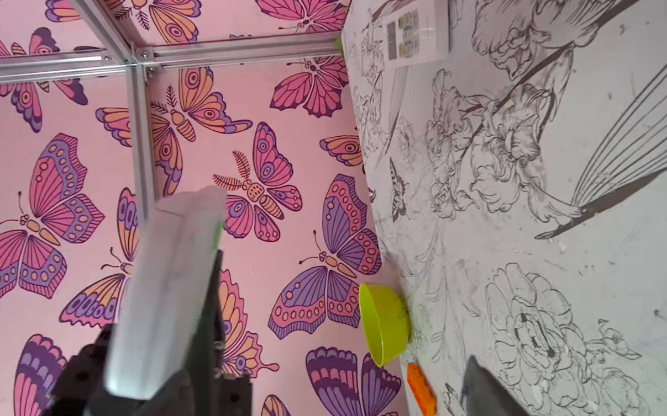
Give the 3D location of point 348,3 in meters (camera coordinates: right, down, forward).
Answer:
(0.026, -0.345, 0.646)

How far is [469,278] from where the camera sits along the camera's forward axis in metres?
0.366

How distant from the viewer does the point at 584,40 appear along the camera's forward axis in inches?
7.85

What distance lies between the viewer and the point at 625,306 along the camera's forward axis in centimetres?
20.8

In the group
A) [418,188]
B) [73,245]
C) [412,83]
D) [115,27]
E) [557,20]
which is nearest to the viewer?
[557,20]

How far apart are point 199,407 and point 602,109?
0.819 ft

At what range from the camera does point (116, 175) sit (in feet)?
2.166

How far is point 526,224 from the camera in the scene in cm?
27.2

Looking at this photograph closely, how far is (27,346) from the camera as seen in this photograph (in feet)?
2.025

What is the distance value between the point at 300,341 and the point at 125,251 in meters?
0.340

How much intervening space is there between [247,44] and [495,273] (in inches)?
23.28

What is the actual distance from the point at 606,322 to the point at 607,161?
0.088m

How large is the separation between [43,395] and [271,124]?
22.15 inches

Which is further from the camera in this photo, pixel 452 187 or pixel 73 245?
pixel 73 245

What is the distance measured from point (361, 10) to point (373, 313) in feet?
1.424

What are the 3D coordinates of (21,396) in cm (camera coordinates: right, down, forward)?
(-50.0, 28.1, 61.0)

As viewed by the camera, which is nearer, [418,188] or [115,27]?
[418,188]

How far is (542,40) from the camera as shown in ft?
0.746

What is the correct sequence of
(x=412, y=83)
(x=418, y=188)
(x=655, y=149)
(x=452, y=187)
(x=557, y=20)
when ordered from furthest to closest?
1. (x=418, y=188)
2. (x=412, y=83)
3. (x=452, y=187)
4. (x=557, y=20)
5. (x=655, y=149)

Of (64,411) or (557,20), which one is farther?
(557,20)

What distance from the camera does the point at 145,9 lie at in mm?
573

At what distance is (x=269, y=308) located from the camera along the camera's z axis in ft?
2.221

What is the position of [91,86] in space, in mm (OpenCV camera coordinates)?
(-448, -212, 667)
